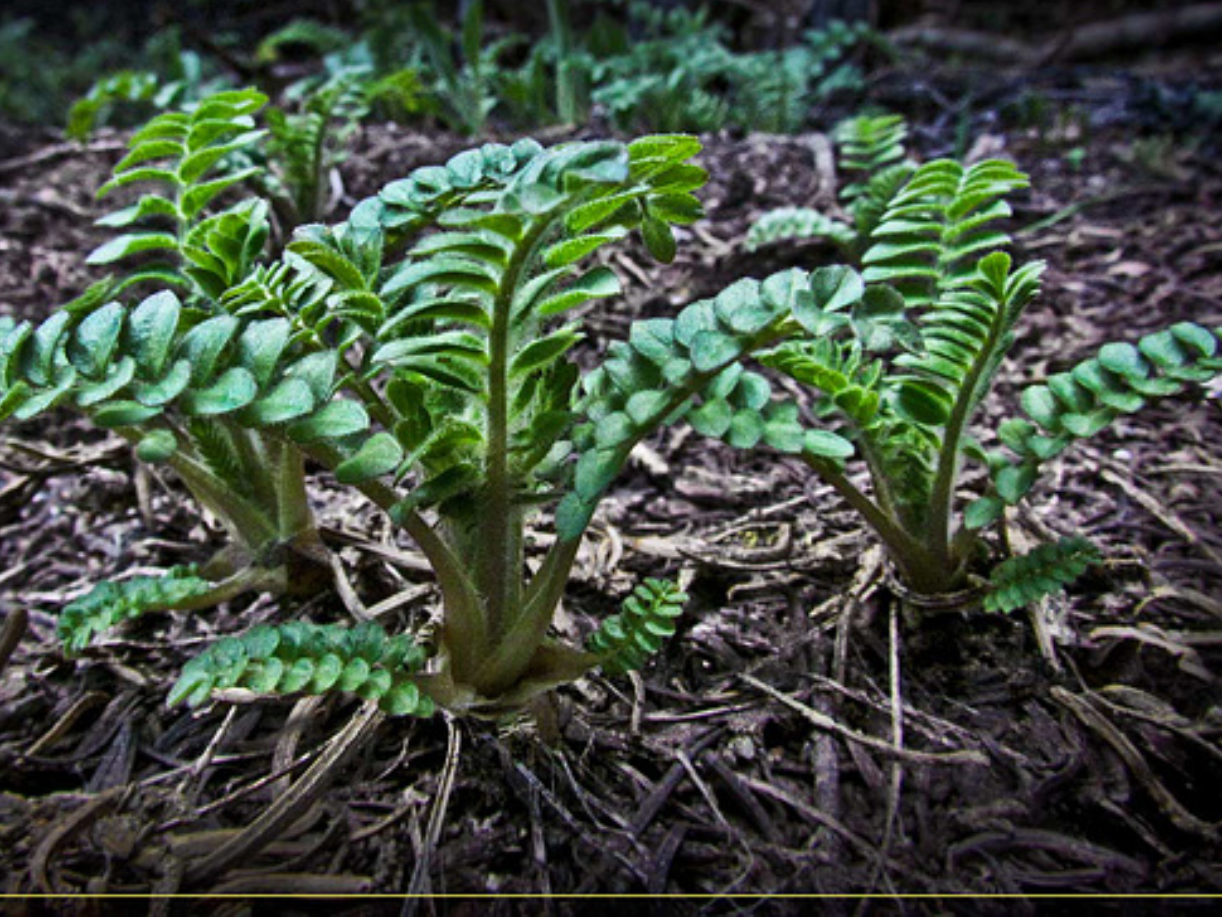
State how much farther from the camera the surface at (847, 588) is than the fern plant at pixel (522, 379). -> approximately 8.4 centimetres
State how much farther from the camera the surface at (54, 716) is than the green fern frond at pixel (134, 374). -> approximately 11.4 centimetres
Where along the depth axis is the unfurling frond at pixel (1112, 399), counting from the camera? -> approximately 36.4 centimetres
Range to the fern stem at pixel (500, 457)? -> approximately 34.4 centimetres
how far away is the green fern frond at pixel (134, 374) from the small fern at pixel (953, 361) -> approximately 28.2 centimetres
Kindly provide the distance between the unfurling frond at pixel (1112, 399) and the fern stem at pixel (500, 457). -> approximately 20.9 centimetres
